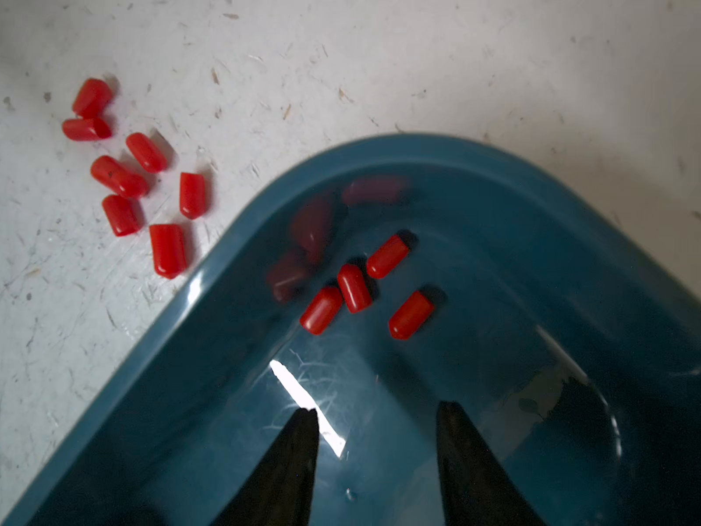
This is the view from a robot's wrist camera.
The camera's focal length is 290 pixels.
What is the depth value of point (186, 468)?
14.6 centimetres
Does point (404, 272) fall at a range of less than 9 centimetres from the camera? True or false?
false
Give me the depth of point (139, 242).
14.7 centimetres
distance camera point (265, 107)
13.1 centimetres
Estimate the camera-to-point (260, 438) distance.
14.0 centimetres
